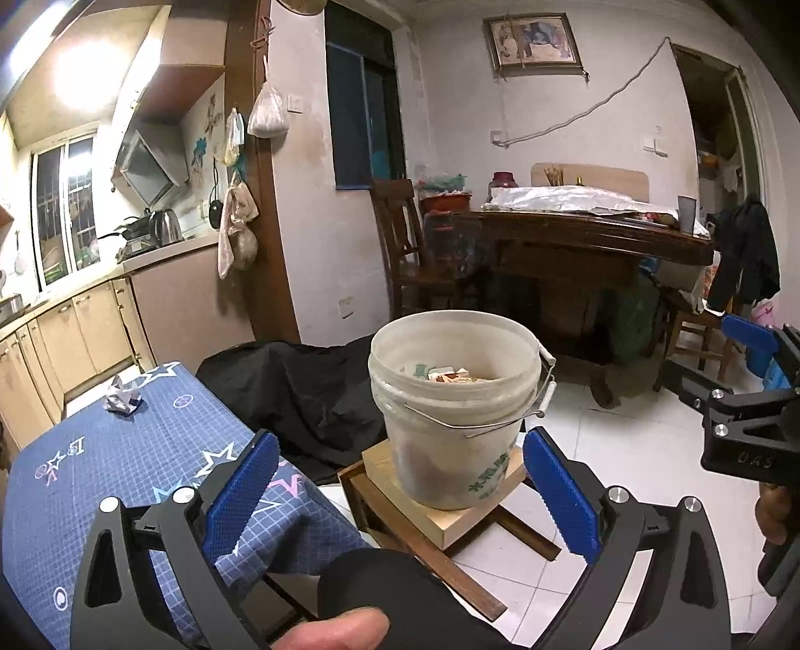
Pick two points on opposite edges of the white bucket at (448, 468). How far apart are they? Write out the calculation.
True span ≈ 32.7 cm
Opposite edges: (403, 487), (480, 312)
Span in pixels = sqrt((480 - 403)^2 + (487 - 312)^2) = 191 px
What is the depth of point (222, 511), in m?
0.063
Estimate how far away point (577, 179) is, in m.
1.344
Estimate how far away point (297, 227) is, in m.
1.153
